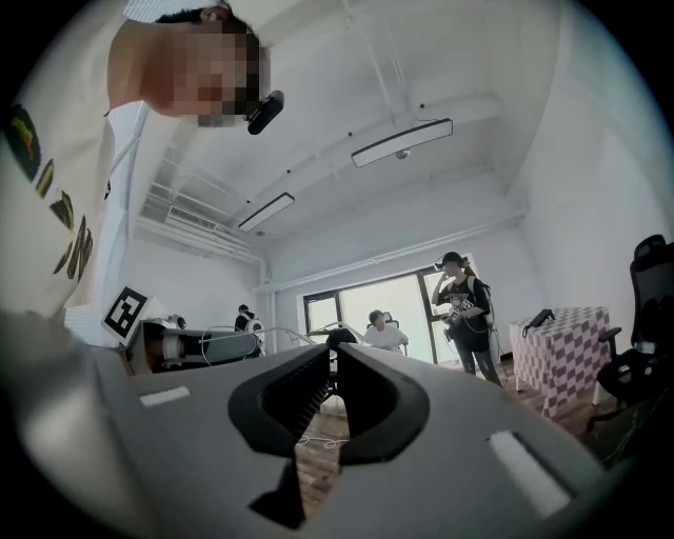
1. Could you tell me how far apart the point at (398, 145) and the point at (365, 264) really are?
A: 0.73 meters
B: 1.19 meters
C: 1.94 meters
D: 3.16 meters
C
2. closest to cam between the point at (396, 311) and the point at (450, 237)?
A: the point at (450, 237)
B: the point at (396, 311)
A
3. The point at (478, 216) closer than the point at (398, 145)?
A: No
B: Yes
A
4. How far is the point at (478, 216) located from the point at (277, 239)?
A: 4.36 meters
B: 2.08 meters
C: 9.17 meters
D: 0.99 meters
A
